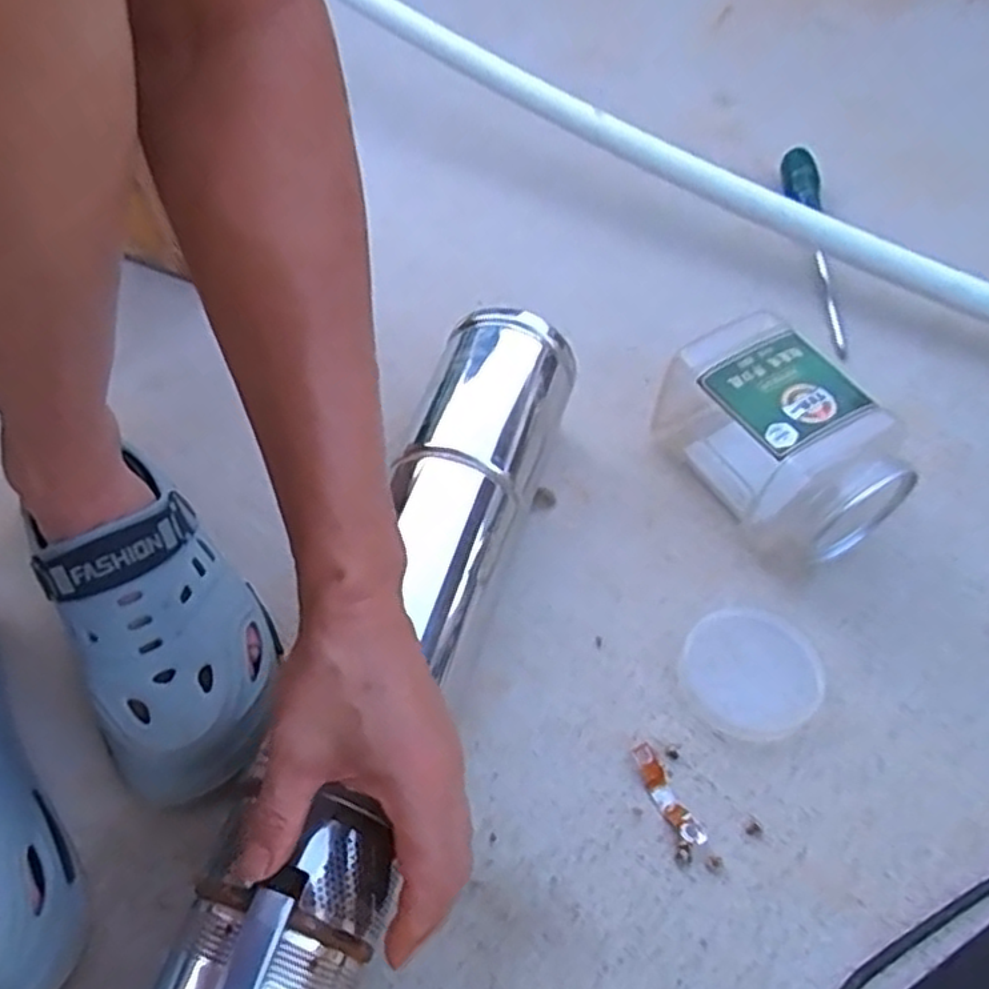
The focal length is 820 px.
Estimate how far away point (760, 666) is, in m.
0.495
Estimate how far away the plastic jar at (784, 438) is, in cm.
53.1
